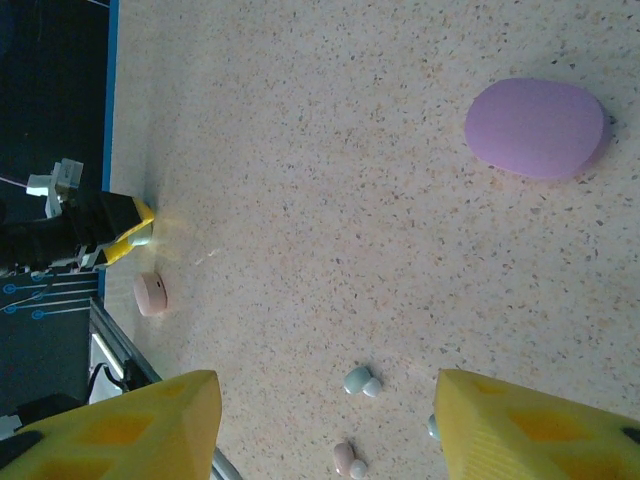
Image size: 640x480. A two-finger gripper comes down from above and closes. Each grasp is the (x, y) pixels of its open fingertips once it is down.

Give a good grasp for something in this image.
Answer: [[513, 197], [568, 64]]

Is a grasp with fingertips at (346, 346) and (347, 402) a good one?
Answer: No

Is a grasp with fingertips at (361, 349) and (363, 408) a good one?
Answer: Yes

